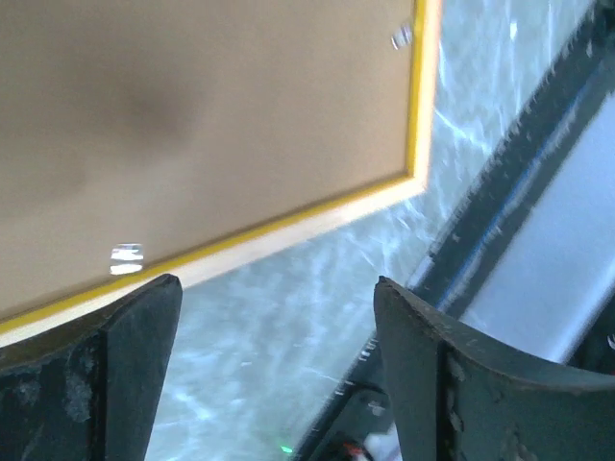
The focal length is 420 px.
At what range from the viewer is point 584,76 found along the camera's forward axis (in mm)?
404

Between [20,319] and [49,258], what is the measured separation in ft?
0.100

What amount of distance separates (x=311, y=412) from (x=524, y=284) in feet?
1.048

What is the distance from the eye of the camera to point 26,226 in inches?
6.99

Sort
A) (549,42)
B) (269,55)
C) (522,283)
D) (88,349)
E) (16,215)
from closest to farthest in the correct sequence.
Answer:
(88,349) < (16,215) < (269,55) < (549,42) < (522,283)

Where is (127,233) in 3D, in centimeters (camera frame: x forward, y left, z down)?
(20.4, 9.0, 0.2)

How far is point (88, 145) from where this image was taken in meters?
0.178

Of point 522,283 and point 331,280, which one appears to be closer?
point 331,280

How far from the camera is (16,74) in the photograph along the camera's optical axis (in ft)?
0.510

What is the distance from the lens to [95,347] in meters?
0.084

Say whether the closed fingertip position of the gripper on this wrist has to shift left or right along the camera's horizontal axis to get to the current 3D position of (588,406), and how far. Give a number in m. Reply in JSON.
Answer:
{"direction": "right", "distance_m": 0.043}

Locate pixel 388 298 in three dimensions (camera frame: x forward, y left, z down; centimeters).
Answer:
(12.7, -2.4, 2.1)

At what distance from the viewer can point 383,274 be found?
347 mm

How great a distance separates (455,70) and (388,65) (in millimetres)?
74

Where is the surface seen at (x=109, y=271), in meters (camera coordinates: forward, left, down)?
(0.204, 0.100, 0.020)

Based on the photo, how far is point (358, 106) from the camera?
0.840 feet

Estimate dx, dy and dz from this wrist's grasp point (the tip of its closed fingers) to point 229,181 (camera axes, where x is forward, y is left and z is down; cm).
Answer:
(7.2, 3.0, -4.5)

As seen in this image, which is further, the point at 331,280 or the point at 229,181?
the point at 331,280

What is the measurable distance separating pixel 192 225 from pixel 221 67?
8.1cm

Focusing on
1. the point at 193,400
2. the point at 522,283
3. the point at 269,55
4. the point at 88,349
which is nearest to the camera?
the point at 88,349

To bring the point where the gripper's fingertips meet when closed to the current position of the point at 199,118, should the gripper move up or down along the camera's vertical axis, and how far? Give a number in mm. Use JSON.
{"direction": "up", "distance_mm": 73}

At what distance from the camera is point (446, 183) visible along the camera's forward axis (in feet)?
1.142

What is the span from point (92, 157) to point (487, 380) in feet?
0.586

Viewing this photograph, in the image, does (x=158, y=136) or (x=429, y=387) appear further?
(x=158, y=136)

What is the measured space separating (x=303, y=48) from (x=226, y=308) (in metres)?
0.161

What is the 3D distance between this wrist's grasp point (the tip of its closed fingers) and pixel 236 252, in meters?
0.092

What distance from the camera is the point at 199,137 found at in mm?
203
